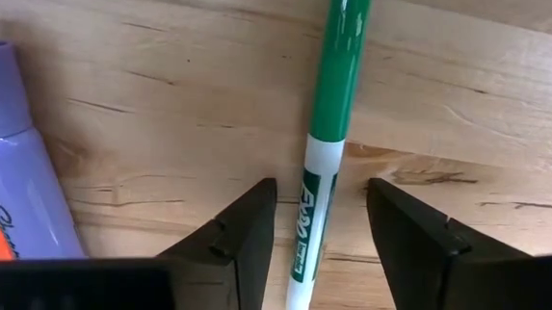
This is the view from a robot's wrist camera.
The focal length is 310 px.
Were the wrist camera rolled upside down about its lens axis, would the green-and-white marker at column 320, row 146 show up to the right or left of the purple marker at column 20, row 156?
Left.
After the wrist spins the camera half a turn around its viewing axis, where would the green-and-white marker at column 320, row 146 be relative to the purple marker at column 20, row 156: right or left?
Left.
